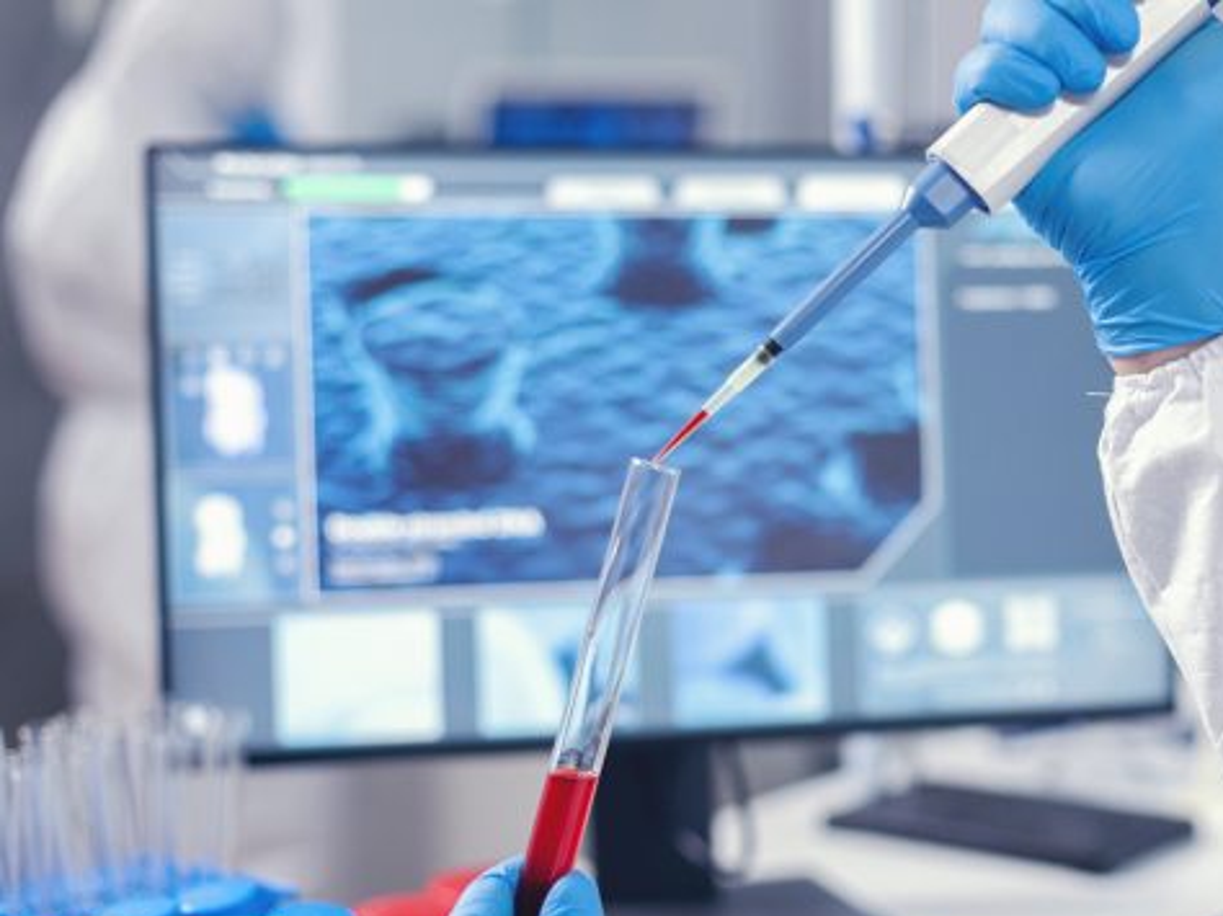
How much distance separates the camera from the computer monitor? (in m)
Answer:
about 1.31 m
